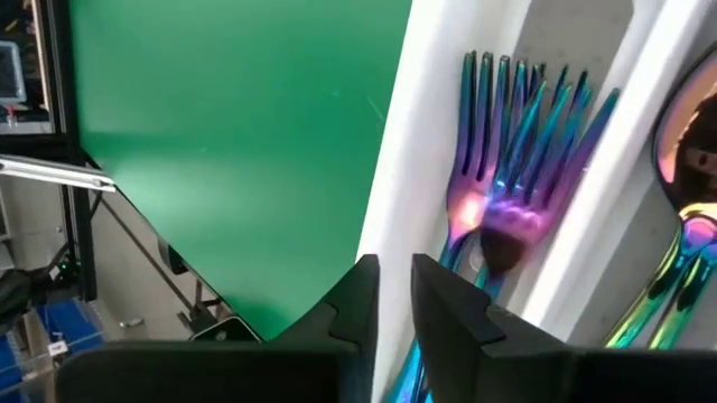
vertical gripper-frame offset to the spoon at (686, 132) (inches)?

up: 1.6

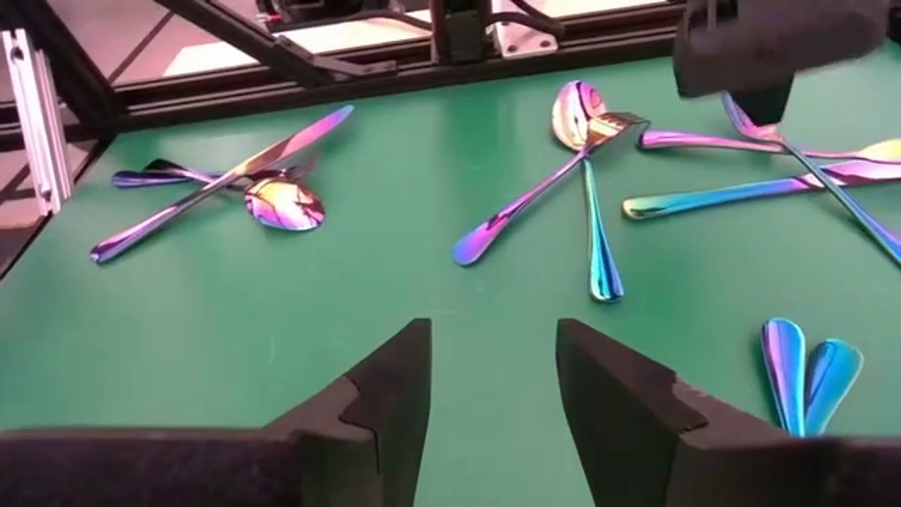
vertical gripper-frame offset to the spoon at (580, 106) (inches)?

up: 1.6

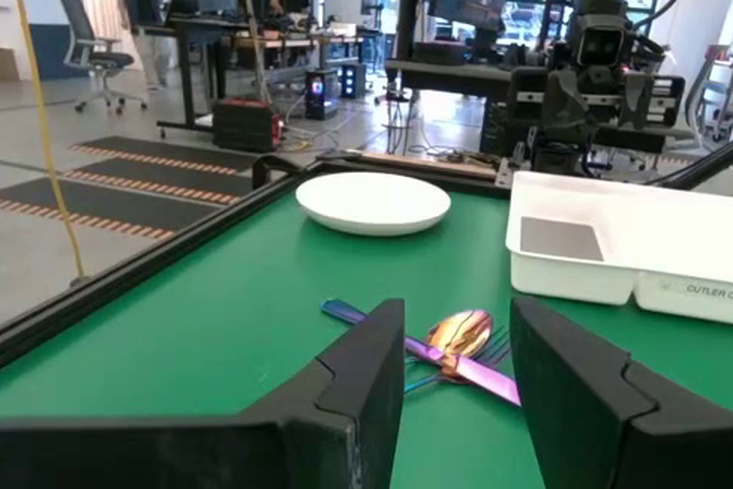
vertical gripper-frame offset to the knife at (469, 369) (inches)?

down: 6.1

